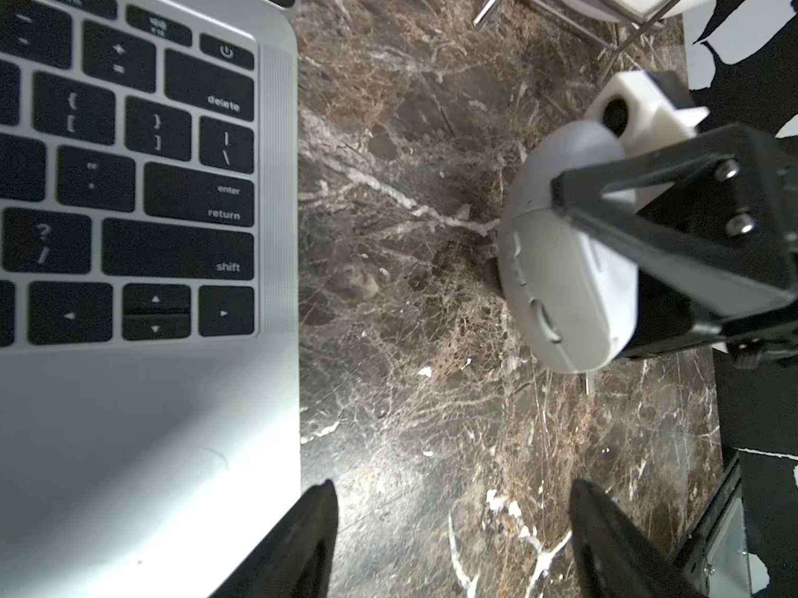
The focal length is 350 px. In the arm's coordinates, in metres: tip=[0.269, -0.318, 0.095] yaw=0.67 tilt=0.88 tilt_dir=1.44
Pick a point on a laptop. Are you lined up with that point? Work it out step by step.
Laptop: at (131, 263)
Spot straight below the gripper: (335, 436)
Gap right in the image ~ -0.071 m
Gap up in the image ~ 0.063 m
Image right, in the arm's axes = (cos(yaw), sin(yaw)) = (cos(0.67), sin(0.67)) = (0.784, 0.621)
Image up, in the arm's axes = (-sin(yaw), cos(yaw)) = (-0.621, 0.784)
Move = gap right * image right + gap up * image up = -0.071 * (0.784, 0.621) + 0.063 * (-0.621, 0.784) = (-0.095, 0.005) m
New position = tip + move = (0.269, -0.318) + (-0.095, 0.005) = (0.174, -0.313) m
Length of the move = sqrt((-0.095)**2 + 0.005**2) = 0.095 m
Lined up (within 0.02 m)? 0.095 >= 0.02, so no
